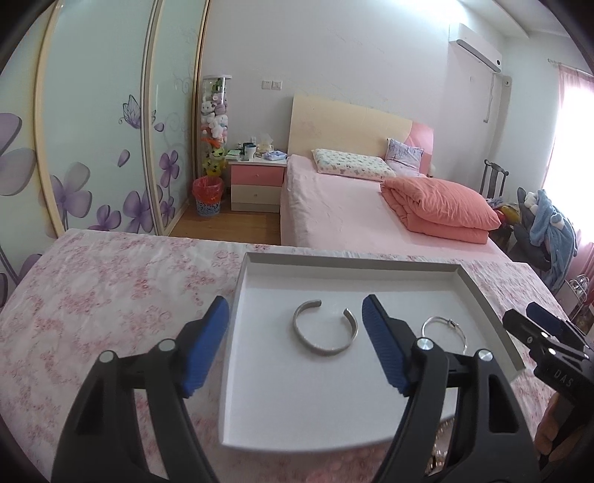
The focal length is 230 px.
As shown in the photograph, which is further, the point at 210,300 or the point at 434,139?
the point at 434,139

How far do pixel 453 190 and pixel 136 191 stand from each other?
188.0cm

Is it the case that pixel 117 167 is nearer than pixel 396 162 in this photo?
Yes

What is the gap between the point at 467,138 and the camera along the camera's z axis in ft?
6.488

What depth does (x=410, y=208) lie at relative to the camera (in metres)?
1.134

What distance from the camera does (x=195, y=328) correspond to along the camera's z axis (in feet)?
0.276

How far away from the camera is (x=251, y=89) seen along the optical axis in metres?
1.686

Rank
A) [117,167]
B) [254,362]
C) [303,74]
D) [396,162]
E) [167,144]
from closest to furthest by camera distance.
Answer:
[254,362] < [117,167] < [167,144] < [303,74] < [396,162]

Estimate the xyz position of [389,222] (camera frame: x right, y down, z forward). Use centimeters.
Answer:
(51.0, -10.8, 116.5)

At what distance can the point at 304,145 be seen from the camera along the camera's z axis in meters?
1.945

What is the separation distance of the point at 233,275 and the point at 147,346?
0.141 meters

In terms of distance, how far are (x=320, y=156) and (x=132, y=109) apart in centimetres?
141.6

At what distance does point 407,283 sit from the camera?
0.294 metres

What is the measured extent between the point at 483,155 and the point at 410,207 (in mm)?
2302

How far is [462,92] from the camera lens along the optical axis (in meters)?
1.656

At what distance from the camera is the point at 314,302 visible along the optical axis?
246 millimetres

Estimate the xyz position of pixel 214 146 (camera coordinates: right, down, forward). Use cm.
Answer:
(-70.9, -83.6, 176.9)

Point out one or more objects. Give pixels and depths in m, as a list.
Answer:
- bench (111, 282): 0.227 m
